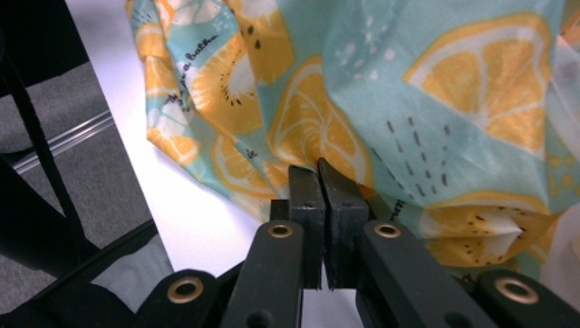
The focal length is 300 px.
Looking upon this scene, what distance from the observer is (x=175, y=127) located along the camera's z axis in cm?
15.1

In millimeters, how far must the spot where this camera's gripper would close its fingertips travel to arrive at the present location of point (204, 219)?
63

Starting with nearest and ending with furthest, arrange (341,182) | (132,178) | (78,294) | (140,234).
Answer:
(341,182) < (78,294) < (140,234) < (132,178)

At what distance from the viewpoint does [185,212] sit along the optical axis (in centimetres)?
14.5

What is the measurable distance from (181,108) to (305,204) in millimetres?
103

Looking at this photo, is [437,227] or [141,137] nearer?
[437,227]

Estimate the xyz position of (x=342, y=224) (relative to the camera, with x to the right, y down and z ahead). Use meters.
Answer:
(0.014, 0.016, 0.078)

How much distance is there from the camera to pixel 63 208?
318 millimetres

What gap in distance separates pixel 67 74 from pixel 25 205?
4.385ft

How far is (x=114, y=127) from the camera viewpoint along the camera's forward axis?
1.104 m

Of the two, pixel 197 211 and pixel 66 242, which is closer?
pixel 197 211

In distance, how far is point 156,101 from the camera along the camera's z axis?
0.153m

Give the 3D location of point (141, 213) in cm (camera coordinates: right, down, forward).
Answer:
(-45.3, 15.4, 90.7)

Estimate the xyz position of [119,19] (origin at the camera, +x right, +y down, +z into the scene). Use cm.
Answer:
(-12.9, -11.0, 22.5)

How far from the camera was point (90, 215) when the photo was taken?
3.016 feet

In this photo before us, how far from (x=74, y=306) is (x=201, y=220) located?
21.4cm

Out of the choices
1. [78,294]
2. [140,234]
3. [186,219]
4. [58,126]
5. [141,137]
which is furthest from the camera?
[58,126]

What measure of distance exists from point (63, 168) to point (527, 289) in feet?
4.204

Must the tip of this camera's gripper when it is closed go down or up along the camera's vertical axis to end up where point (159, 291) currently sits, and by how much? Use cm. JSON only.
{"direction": "down", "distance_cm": 1.8}

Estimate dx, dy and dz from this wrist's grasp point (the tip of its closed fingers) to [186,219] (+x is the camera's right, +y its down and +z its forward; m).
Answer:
(-0.059, 0.021, 0.032)

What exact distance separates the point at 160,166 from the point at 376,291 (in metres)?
0.129

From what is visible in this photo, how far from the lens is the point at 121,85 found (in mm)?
187

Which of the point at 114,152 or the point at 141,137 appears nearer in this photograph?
the point at 141,137

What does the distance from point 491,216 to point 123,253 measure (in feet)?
1.112

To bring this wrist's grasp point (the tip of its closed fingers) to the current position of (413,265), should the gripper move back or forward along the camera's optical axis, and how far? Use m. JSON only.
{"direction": "back", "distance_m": 0.054}

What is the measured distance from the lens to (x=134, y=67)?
0.636 ft

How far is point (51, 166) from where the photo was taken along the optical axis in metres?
0.295
